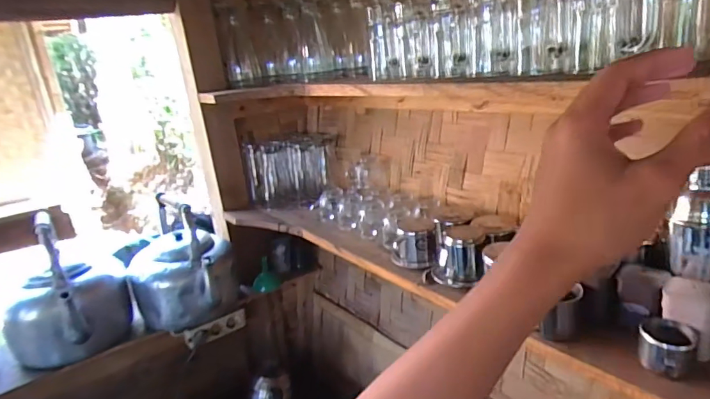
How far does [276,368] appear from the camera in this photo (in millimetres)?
1078

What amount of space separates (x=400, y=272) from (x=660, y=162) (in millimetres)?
538

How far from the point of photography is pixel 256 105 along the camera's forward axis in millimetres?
1125

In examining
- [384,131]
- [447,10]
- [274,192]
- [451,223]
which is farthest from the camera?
[274,192]

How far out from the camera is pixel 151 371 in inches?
42.32

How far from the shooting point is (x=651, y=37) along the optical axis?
1.559ft

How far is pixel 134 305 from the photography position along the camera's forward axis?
1028mm

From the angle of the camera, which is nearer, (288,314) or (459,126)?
(459,126)

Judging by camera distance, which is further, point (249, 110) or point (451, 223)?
point (249, 110)

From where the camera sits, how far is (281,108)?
1.17 m

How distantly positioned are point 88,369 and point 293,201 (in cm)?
60.2

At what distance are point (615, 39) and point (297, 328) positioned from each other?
1.14 metres

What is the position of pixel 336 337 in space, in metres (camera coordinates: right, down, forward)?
(-0.055, 0.406, 1.253)

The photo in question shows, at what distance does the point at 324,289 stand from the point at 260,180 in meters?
0.40

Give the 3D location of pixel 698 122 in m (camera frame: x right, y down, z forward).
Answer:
(0.182, -0.041, 0.226)

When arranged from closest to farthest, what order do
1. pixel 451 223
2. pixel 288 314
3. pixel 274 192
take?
pixel 451 223 → pixel 274 192 → pixel 288 314

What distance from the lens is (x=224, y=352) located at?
1.18 metres

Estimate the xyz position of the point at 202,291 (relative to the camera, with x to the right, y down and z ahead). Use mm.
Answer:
(-360, 218, 1008)

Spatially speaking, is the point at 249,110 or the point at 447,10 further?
the point at 249,110

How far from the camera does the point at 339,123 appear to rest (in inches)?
44.89

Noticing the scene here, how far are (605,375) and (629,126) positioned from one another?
0.31m

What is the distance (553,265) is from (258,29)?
1003 millimetres

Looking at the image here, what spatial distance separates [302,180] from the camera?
110.8cm
